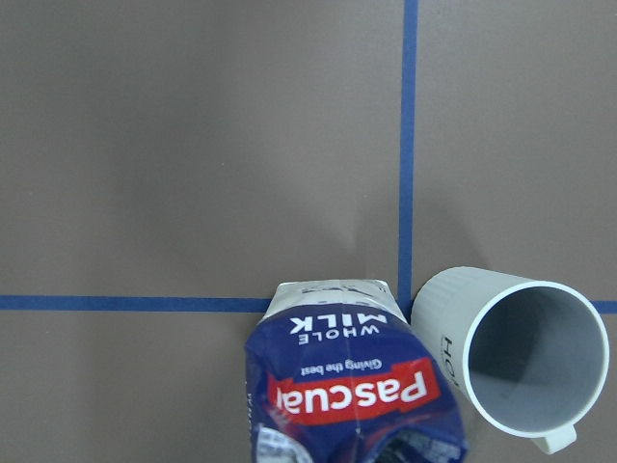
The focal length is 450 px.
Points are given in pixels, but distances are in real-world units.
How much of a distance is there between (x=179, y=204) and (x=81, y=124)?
8.2 centimetres

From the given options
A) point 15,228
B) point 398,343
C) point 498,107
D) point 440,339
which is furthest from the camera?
point 498,107

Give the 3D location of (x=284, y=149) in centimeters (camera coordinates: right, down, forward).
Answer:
(-1.7, -5.9, 31.2)

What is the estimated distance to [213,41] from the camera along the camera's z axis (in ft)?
0.996

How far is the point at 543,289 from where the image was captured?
248 millimetres

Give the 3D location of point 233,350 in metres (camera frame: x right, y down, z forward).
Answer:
(-0.053, 0.082, 0.314)

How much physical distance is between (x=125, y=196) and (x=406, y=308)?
0.211m

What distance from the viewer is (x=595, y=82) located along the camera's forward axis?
13.11 inches

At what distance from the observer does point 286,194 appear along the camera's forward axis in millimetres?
313

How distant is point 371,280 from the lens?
0.293 metres

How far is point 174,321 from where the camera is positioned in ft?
1.015

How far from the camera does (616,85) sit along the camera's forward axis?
33.5 centimetres

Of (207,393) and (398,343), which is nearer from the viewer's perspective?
(398,343)

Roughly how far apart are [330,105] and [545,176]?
6.61 inches

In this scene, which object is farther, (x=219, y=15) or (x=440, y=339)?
(x=219, y=15)

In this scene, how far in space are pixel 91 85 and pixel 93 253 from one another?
0.112 metres

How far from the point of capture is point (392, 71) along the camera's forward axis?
317 millimetres

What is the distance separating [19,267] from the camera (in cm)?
29.7

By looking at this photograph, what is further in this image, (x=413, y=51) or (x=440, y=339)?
(x=413, y=51)

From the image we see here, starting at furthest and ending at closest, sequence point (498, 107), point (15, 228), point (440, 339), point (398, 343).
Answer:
1. point (498, 107)
2. point (15, 228)
3. point (440, 339)
4. point (398, 343)

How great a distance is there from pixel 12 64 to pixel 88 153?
0.245 ft

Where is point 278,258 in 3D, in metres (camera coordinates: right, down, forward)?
(-0.022, 0.017, 0.315)

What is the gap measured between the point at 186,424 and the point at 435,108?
0.933 ft
